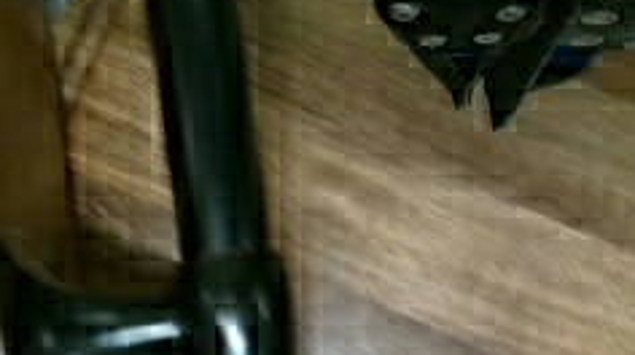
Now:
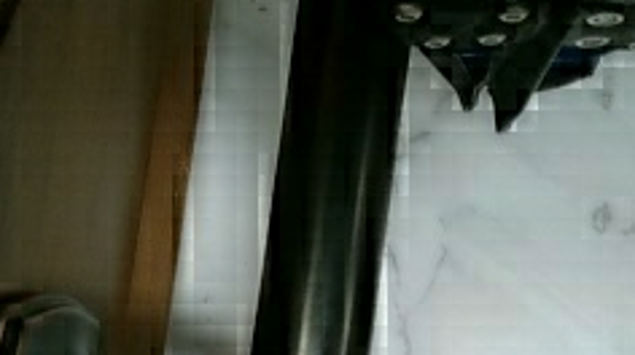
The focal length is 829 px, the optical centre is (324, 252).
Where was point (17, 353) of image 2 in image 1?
on the gripper
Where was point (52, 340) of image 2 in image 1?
on the gripper
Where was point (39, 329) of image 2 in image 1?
on the gripper
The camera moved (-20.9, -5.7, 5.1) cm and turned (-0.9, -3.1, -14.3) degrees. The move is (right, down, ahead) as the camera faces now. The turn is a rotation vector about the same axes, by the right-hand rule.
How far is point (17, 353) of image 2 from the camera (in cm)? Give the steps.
Match in image 1: it moves with the camera, so can't triangulate
Depth ≈ 12.8 cm
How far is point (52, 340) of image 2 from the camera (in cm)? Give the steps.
Match in image 1: it moves with the camera, so can't triangulate
Depth ≈ 13.9 cm
